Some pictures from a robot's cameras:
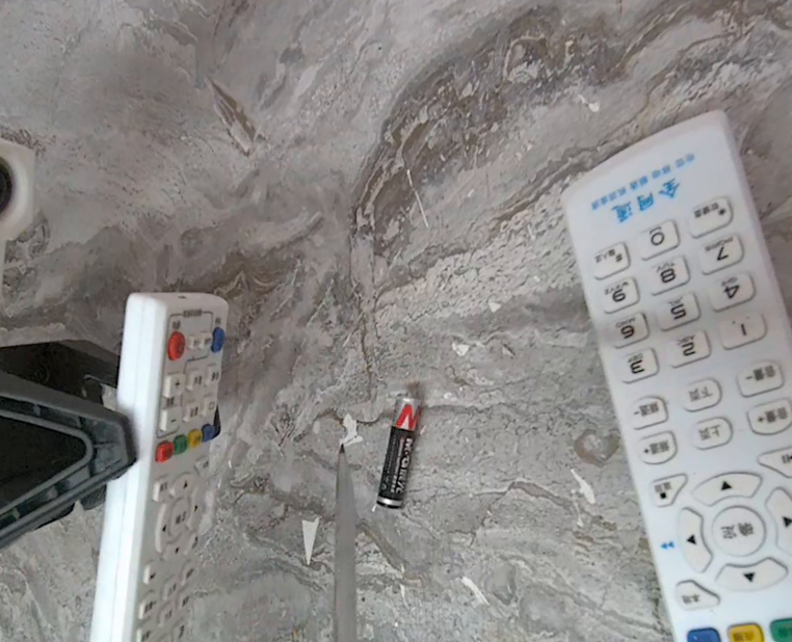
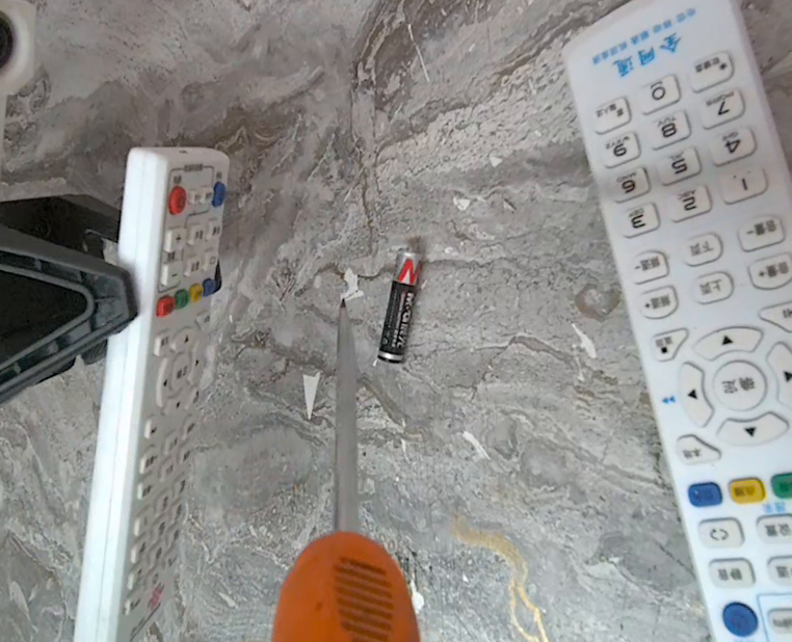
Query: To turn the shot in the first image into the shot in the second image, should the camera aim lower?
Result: Yes.
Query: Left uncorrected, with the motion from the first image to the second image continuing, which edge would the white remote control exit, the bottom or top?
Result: Top.
